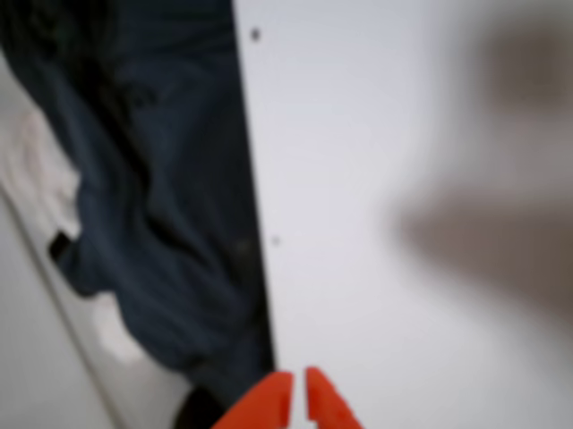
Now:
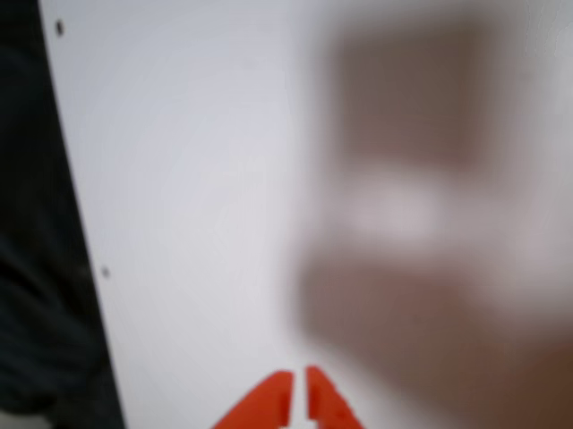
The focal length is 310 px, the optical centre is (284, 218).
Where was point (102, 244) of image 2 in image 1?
[276, 214]
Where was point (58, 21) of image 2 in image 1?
[254, 29]
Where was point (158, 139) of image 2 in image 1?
[345, 115]
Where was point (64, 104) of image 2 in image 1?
[253, 99]
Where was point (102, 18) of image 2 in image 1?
[300, 19]
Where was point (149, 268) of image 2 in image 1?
[322, 230]
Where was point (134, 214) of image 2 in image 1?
[313, 183]
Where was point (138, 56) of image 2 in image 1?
[334, 46]
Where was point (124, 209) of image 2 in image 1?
[303, 181]
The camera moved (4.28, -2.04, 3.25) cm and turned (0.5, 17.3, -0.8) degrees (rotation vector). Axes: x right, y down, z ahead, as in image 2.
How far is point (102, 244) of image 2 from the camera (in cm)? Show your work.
Match in image 1: (276, 214)
Lens distortion: small
Without the rotation = (276, 214) rotated by (-0.5, -17.3, 0.8) degrees = (179, 216)
Disparity in x = 179 − 102 = 77 px
Pixels from centre = 179 − 284 = -105 px
Depth = (focal length × move right − pixels from centre × move ahead) ÷ disparity = (310 × 4.28 − (-105) × 3.25) ÷ 77 = (1326.8 − (-341.25)) ÷ 77 = 1668.05 ÷ 77 = 21.7 cm
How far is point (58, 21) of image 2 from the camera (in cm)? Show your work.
Match in image 1: (254, 29)
Lens distortion: small
Without the rotation = (254, 29) rotated by (-0.5, -17.3, 0.8) degrees = (157, 17)
Disparity in x = 157 − 58 = 99 px
Pixels from centre = 157 − 284 = -127 px
Depth = (focal length × move right − pixels from centre × move ahead) ÷ disparity = (310 × 4.28 − (-127) × 3.25) ÷ 99 = (1326.8 − (-412.75)) ÷ 99 = 1739.55 ÷ 99 = 17.6 cm
